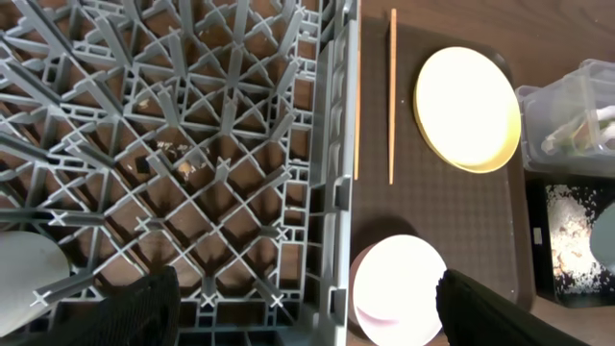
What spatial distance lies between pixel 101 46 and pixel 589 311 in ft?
2.41

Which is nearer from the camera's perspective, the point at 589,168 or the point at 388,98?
the point at 388,98

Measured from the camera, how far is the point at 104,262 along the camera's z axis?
0.936 feet

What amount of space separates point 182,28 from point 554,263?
597mm

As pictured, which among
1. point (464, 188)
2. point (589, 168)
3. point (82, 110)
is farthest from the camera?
point (589, 168)

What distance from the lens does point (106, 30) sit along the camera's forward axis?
0.26 meters

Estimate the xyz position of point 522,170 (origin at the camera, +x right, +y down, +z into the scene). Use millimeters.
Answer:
(322, -4, 469)

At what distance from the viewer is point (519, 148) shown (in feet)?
1.56

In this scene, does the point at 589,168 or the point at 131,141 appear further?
the point at 589,168

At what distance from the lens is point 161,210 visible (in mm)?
313

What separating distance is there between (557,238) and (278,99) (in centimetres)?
46.9

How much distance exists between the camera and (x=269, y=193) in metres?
0.34

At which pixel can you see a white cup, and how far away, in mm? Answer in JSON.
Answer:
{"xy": [23, 279], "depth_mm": 215}

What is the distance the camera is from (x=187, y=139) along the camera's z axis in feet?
1.06

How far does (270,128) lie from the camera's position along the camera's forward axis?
0.35 meters

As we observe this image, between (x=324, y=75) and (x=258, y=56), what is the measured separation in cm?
8.2

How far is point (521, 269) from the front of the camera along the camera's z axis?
1.434 feet

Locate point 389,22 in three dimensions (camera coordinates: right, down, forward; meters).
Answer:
(0.114, -0.215, 0.443)
